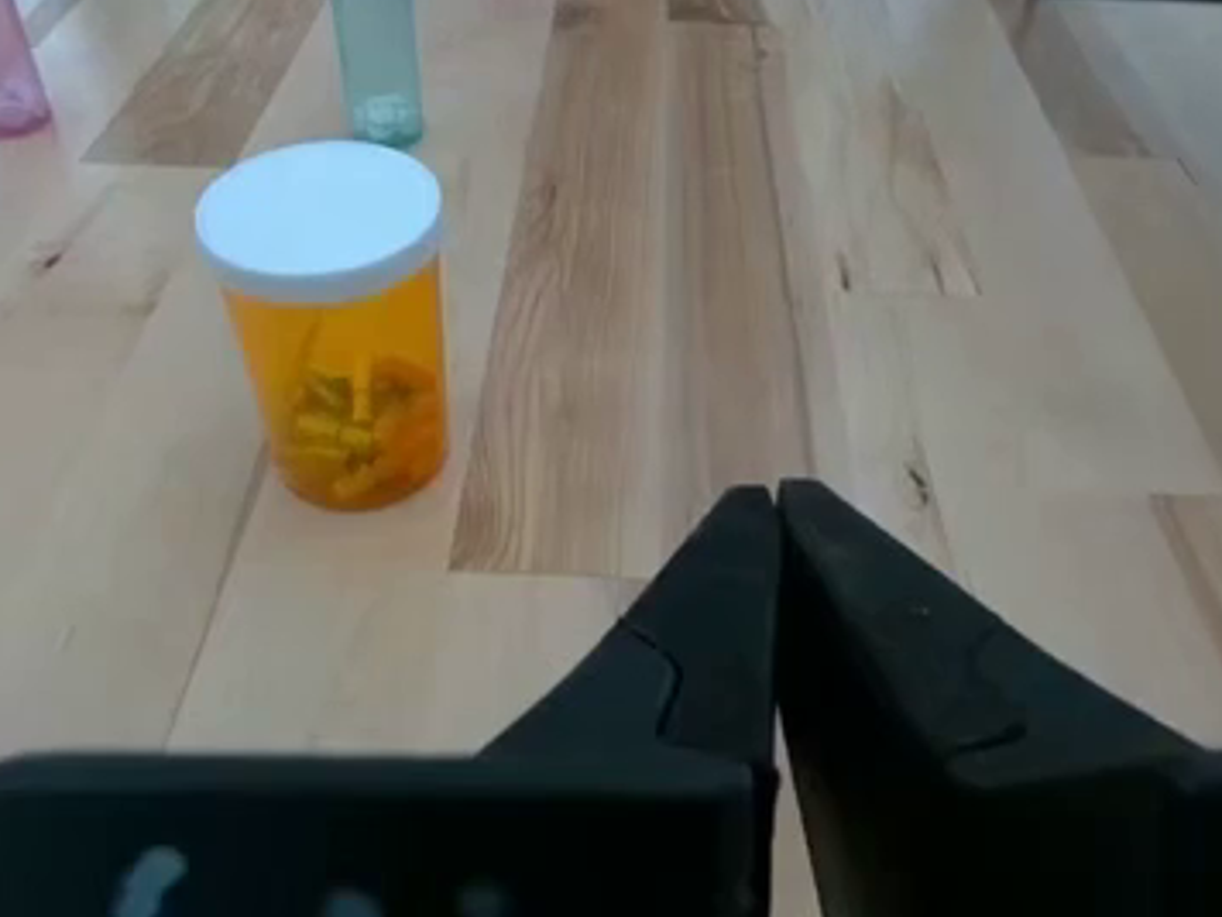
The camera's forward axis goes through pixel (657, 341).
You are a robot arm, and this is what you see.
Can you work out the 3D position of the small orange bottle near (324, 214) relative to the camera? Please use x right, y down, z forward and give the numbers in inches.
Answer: (-2.5, -0.9, 8.1)
